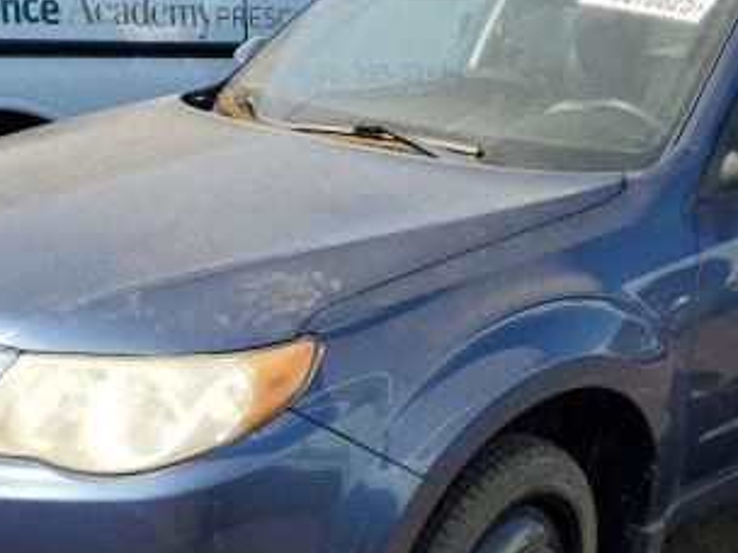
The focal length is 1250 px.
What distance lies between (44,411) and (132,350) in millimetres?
179

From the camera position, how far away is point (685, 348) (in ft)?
9.24

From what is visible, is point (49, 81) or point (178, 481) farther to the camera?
point (49, 81)

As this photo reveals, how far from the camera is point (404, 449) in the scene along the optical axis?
2.21 m

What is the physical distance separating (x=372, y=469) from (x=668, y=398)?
0.92 meters

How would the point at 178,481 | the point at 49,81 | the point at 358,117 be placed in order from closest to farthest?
1. the point at 178,481
2. the point at 358,117
3. the point at 49,81

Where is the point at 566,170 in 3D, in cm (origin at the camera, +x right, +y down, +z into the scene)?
(46, -24, 287)

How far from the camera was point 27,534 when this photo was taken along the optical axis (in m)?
2.08

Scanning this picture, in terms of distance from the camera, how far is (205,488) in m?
2.03

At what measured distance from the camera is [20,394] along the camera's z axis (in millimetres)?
2139

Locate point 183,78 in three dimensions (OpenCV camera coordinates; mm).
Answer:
(-869, -926, 5948)

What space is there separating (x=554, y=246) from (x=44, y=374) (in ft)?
3.48

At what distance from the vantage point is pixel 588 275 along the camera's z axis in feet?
8.55

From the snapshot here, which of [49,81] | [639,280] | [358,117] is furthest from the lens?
[49,81]

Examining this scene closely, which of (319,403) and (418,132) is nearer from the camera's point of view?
(319,403)

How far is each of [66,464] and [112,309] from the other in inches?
11.1

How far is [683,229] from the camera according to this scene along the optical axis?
2.82m

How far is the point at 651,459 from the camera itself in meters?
2.84

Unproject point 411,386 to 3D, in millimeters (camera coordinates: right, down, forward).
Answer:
(77, 199, 2231)

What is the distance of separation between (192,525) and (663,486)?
131cm

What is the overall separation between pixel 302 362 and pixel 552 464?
2.40 feet

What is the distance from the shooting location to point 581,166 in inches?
114
